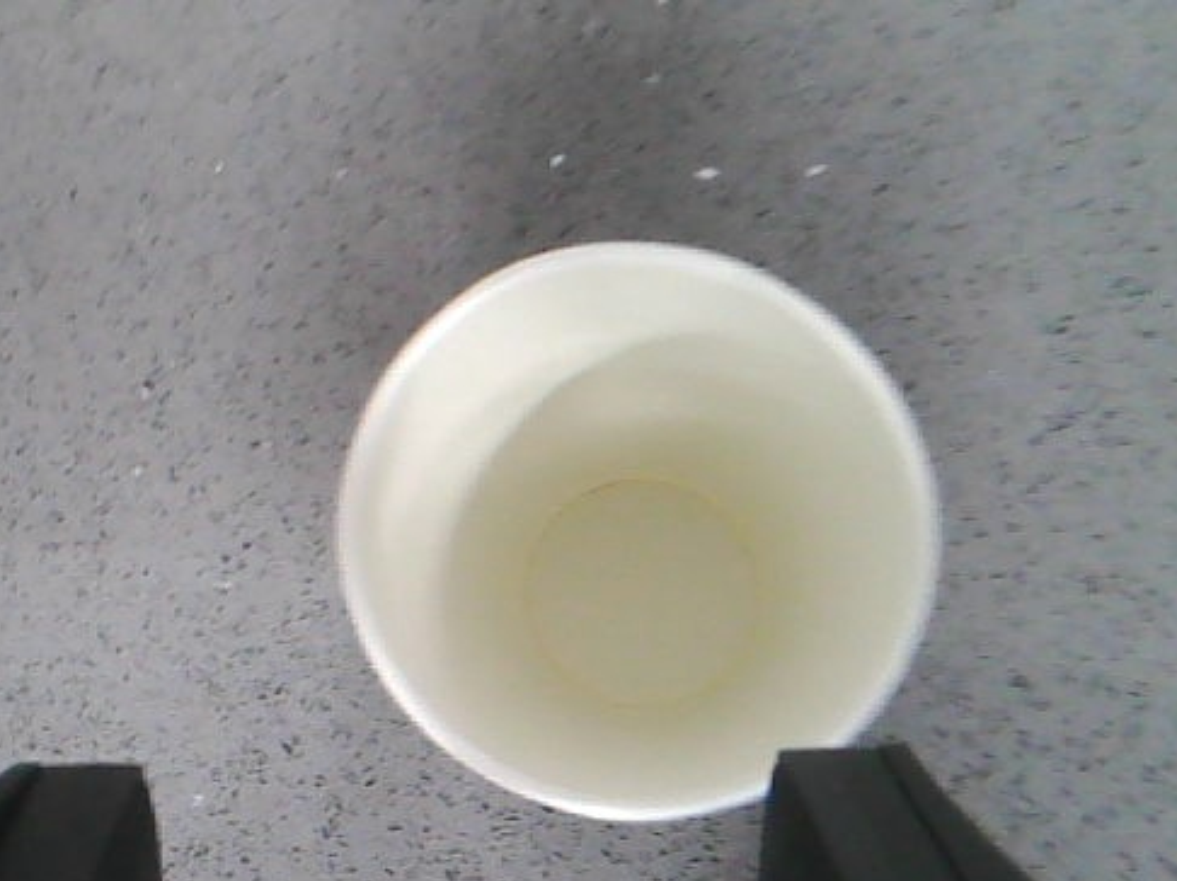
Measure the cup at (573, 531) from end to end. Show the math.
True size: about 9.0 cm
Opposite edges: (340, 531), (936, 531)
Apparent size = 936 - 340 = 596 px
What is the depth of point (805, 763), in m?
0.108
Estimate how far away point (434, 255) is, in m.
0.323
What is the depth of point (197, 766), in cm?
31.1
